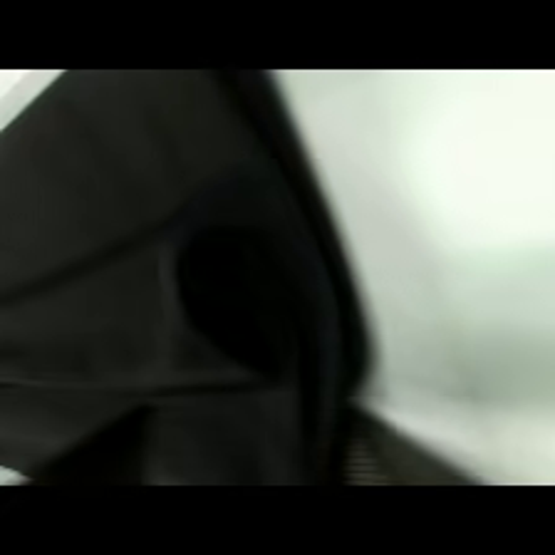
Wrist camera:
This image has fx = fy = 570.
> Please verify whether the lens is less than 5.7 cm from pixel x=400, y=125.
[A] No
[B] Yes
A
> Please verify whether the lens is less than 36 cm from pixel x=107, y=135.
[A] No
[B] Yes
B
> Please verify whether the lens is less than 30 cm from pixel x=343, y=154.
[A] No
[B] Yes
B
> Please verify whether the lens is less than 30 cm from pixel x=377, y=291.
[A] Yes
[B] No
A
> Please verify whether the lens is less than 20 cm from pixel x=476, y=187.
[A] Yes
[B] No
A
> Please verify whether the lens is less than 22 cm from pixel x=392, y=214.
[A] No
[B] Yes
B
> I want to know how far pixel x=437, y=87 is from the camera.
[A] 7.6 cm
[B] 11.2 cm
B
